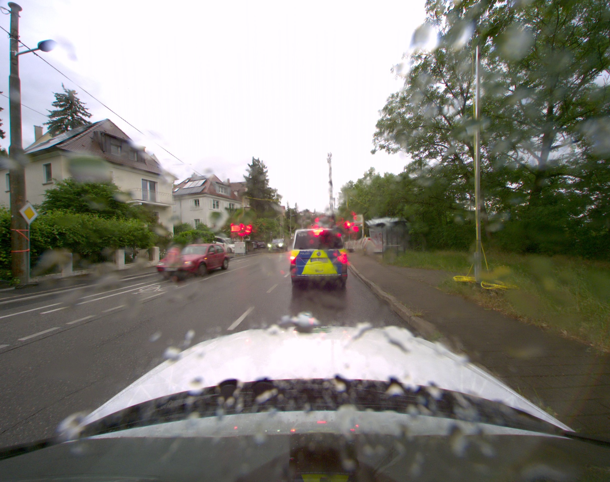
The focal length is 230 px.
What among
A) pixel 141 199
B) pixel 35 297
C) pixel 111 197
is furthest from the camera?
pixel 141 199

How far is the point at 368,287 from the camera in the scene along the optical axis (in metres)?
7.42

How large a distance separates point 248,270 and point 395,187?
30.3ft

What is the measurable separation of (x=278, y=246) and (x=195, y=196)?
1654 cm

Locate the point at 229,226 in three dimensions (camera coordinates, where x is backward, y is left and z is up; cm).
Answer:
(-3088, 1085, 173)

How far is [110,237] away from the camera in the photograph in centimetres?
1137

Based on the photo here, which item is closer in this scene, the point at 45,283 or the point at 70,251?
the point at 45,283

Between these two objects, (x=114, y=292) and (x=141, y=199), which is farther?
(x=141, y=199)

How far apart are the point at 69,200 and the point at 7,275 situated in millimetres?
7404

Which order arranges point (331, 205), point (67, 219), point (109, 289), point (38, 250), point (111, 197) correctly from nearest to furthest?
point (109, 289) < point (38, 250) < point (67, 219) < point (111, 197) < point (331, 205)

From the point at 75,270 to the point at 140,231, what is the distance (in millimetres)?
3659

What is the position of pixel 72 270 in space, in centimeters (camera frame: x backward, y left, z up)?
(-952, 988, -127)

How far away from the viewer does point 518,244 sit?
35.4ft

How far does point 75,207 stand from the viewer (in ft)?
43.3

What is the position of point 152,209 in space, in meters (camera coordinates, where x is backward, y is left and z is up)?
(-22.42, 15.39, 2.93)

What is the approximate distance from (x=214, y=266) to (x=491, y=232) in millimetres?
16117

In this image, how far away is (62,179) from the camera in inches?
646

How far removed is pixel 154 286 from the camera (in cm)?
787

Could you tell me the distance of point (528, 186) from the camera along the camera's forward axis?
1295 centimetres

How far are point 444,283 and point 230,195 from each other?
3891 cm

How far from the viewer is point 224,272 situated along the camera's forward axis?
11109mm

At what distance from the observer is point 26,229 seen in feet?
25.7
